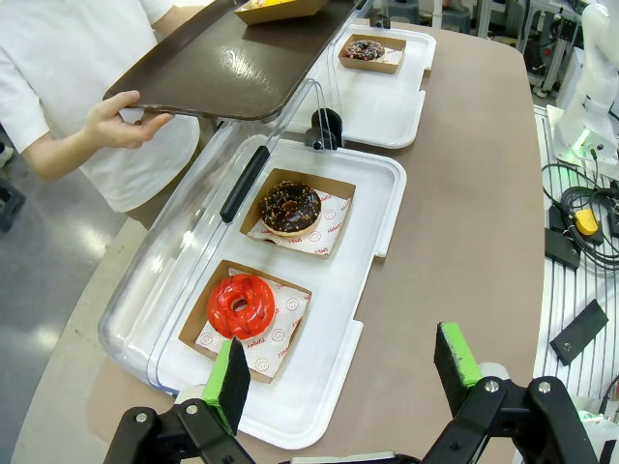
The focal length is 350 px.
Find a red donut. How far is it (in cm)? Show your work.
Pixel: (246, 323)
Edge pixels: (217, 331), (265, 282)
Apparent span = sqrt((265 - 217)**2 + (331 - 282)**2) = 69 px
True span ~ 9.1 cm
Depth = focal length * true span / apparent span = 350 * 9.1 / 69 = 46.2 cm
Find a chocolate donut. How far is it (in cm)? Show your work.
Pixel: (291, 205)
Edge pixels: (260, 208), (320, 208)
Apparent span = 320 - 260 = 60 px
True span ~ 9.1 cm
Depth = focal length * true span / apparent span = 350 * 9.1 / 60 = 53.1 cm
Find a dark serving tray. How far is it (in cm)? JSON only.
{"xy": [220, 67], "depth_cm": 42.9}
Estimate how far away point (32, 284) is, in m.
1.57
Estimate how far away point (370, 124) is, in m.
0.63
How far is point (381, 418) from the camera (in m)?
0.39
